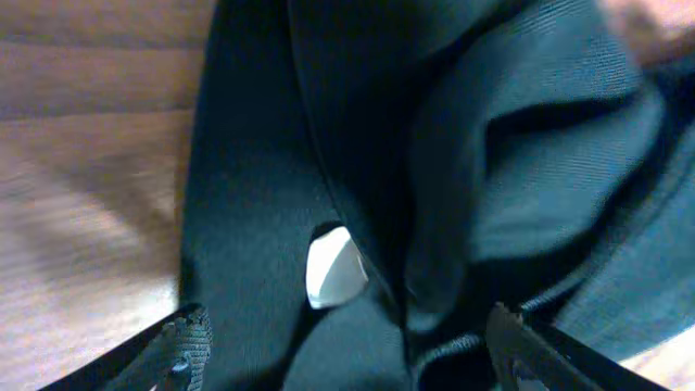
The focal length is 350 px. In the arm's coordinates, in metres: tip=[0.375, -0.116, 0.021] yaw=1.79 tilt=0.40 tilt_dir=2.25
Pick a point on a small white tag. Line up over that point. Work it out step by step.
Small white tag: pixel (335, 267)
Spot straight below the gripper: (322, 279)
Gap right in the image ≈ 0.005 m
Gap up in the image ≈ 0.003 m
Image right, in the arm's axes = (cos(yaw), sin(yaw)) = (cos(1.79), sin(1.79)) = (-0.217, 0.976)
Image up, in the arm's axes = (-sin(yaw), cos(yaw)) = (-0.976, -0.217)
Move = gap right × image right + gap up × image up = 0.005 × (-0.217, 0.976) + 0.003 × (-0.976, -0.217) = (-0.004, 0.004) m
Goal = tip + move = (0.375, -0.116) + (-0.004, 0.004) = (0.371, -0.112) m
Distance to move = √((-0.004)² + 0.004²) = 0.006 m
Already lined up (within 0.02 m)? 0.006 < 0.02, so yes
